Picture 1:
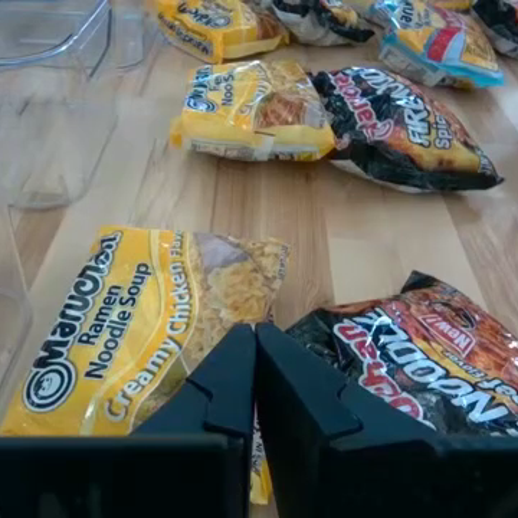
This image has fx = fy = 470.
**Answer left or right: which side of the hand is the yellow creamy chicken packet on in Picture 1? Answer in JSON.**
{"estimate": "left"}

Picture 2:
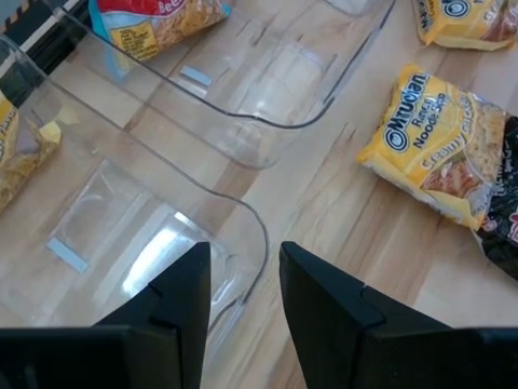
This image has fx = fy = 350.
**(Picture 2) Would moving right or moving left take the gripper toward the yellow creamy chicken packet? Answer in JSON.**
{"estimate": "right"}

